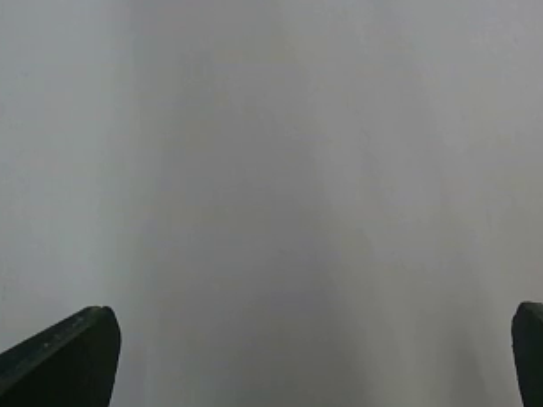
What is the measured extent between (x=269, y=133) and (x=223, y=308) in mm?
62

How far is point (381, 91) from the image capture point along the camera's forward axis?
234 mm

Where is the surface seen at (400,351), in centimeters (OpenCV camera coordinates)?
(3.6, 4.1, 19.0)

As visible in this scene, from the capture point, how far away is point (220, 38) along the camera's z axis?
248mm

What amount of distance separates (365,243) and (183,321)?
0.058 m

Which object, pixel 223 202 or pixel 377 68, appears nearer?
pixel 223 202

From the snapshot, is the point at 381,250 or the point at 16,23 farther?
the point at 16,23

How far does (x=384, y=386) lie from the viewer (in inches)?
7.29

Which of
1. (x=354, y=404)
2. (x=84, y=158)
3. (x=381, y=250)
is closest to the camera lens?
(x=354, y=404)

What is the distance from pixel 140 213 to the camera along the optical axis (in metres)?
0.216

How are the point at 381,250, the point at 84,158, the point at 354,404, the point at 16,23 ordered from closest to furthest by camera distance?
the point at 354,404, the point at 381,250, the point at 84,158, the point at 16,23

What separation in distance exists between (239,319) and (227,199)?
4.0 cm

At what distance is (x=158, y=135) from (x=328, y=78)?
0.198ft

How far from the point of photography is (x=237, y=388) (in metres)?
0.187

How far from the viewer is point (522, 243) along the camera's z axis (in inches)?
8.02

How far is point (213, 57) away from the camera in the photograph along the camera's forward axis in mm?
244

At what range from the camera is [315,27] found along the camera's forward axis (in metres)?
0.249

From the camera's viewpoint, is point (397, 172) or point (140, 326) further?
point (397, 172)

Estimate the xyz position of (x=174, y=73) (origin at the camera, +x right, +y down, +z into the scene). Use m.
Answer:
(-0.033, -0.044, 0.241)

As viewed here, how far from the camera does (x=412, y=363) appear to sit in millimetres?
188

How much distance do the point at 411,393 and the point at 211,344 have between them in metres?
0.057

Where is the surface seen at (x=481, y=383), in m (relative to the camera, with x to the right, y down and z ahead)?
(0.058, 0.049, 0.184)

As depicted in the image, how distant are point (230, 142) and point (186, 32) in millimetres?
50
